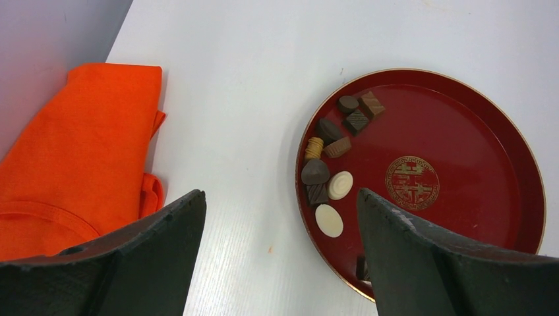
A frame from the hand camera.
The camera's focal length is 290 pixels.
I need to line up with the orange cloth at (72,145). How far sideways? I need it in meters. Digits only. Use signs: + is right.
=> -0.250
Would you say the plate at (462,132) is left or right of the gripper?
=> right
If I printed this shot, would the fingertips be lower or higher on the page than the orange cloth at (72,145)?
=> lower
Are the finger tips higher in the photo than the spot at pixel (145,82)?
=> no
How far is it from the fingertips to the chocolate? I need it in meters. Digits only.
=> 0.207
